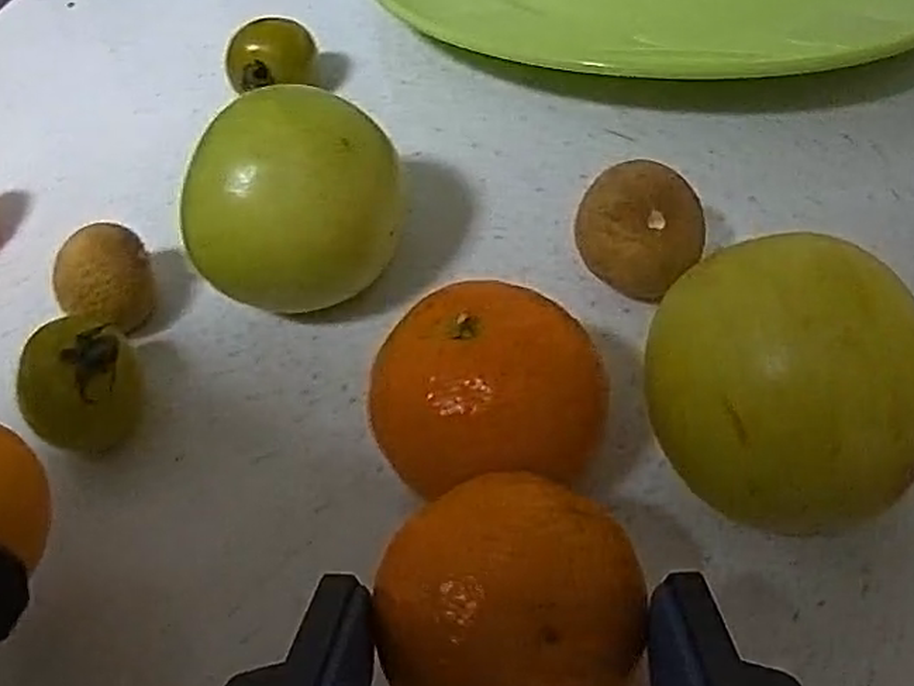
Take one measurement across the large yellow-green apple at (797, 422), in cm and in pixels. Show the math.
True size ≈ 4.7 cm
Endpoints: (777, 234), (810, 532)
Apparent size = √((810 - 777)² + (532 - 234)²) = 300 px
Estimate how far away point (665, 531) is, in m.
0.15
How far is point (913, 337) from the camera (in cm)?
12.3
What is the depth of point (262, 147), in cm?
16.6
